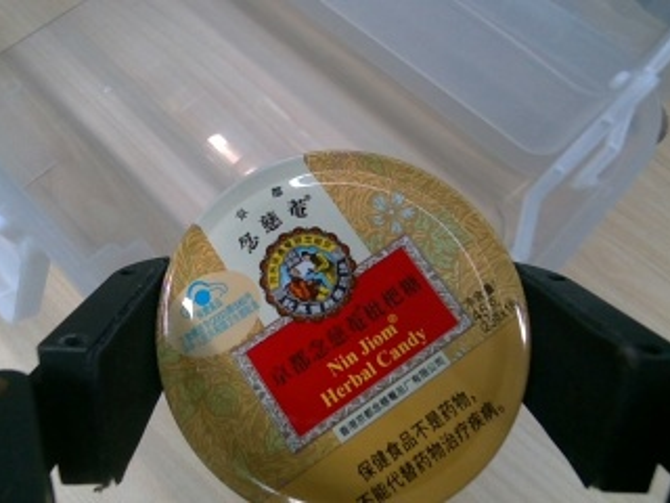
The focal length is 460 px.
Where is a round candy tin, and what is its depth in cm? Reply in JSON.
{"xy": [342, 340], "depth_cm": 7.1}
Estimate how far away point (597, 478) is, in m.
0.07
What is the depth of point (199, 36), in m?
0.30
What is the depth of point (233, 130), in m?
0.27
